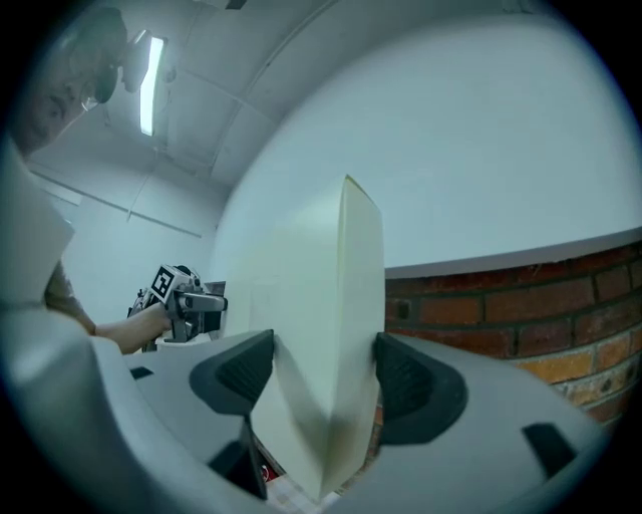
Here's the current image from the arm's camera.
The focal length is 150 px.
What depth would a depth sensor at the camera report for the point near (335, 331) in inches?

2.7 inches

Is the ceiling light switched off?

No, it's on.

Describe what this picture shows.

A wide-angle view shows a gripper with black fingertips holding a pale cream, flat-sided object near a brick and white wall, while a person at the left holds another device with a black-and-white square marker.

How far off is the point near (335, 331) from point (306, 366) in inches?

1.1 inches

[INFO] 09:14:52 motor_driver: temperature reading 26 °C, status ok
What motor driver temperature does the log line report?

26 °C

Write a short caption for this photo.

Gripper holding a pale, flat-sided object

